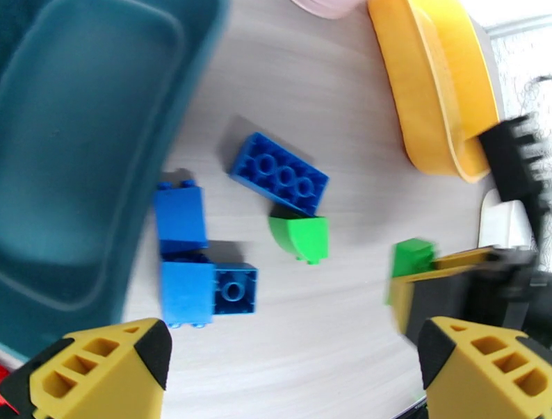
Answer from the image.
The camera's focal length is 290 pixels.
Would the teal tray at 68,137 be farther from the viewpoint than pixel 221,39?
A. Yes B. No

B

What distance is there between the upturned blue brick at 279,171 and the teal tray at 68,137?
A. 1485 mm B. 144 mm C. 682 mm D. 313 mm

B

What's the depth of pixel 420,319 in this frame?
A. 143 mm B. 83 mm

A

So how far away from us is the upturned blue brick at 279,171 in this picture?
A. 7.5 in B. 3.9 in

A

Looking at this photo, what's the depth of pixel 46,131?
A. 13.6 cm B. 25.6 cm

A

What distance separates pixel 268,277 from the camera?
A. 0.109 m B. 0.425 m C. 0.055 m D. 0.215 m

D

